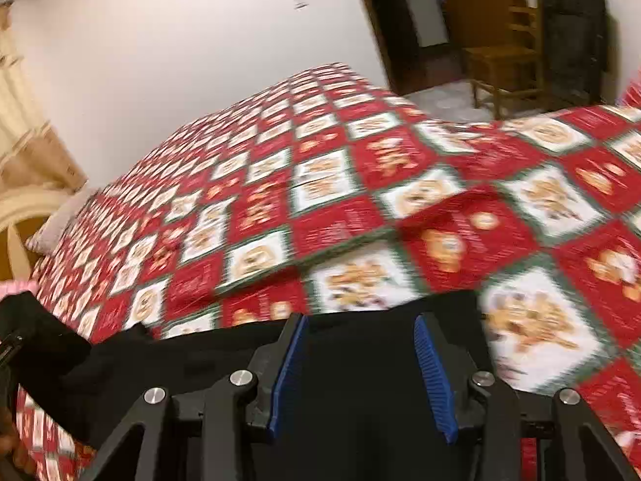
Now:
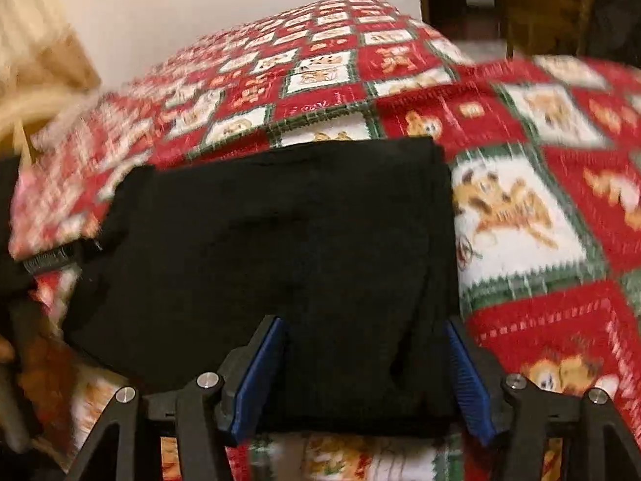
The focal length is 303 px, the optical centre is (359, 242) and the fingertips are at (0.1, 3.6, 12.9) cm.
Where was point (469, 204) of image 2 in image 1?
[505, 329]
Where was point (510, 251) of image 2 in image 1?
[545, 362]
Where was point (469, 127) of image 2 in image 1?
[486, 245]
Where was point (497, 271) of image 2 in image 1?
[538, 381]
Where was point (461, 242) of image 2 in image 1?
[504, 363]
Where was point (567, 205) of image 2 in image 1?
[581, 304]
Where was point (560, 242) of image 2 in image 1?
[580, 343]
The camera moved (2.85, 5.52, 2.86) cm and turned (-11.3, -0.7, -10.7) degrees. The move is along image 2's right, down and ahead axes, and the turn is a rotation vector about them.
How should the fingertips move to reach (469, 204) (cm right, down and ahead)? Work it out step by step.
Match in image 1: (505, 329)
Lens distortion: too large to triangulate
Depth by eye ≈ 14.4 cm
Right of the camera ≈ 5.5 cm
Down from the camera ≈ -1.9 cm
Offset = (right, down, depth) − fingertips = (5.5, -1.9, 14.4) − (0.1, 3.6, 12.9) = (5.4, -5.5, 1.5) cm
Between the fingers? no
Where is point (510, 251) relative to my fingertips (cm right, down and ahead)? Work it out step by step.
Match in image 1: (545, 362)
Lens distortion: too large to triangulate
Depth by eye ≈ 12.2 cm
Right of the camera ≈ 6.7 cm
Down from the camera ≈ 0.4 cm
Offset = (right, down, depth) − fingertips = (6.7, 0.4, 12.2) − (0.1, 3.6, 12.9) = (6.6, -3.2, -0.7) cm
Between the fingers? no
